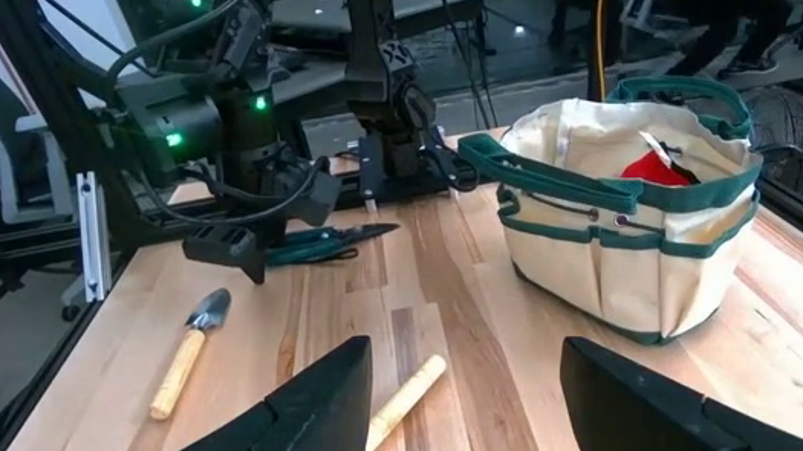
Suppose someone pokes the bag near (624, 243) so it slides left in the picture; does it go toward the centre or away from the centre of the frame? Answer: Toward the centre
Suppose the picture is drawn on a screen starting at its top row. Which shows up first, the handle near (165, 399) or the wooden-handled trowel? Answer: The wooden-handled trowel
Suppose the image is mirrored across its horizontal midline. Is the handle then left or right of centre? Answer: Left
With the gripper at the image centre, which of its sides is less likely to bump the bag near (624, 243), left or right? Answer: Left
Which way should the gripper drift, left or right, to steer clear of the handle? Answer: Right
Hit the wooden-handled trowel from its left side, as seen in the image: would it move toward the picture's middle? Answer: Yes
